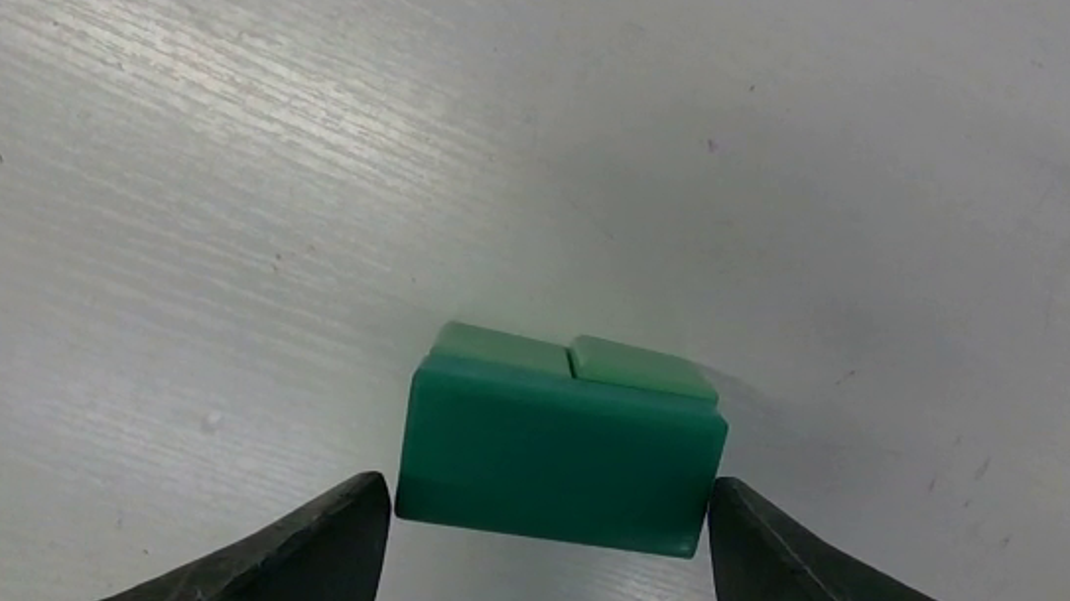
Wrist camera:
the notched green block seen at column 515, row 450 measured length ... 5.6 cm
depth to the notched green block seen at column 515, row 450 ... 14.0 cm
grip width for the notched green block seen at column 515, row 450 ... 3.0 cm
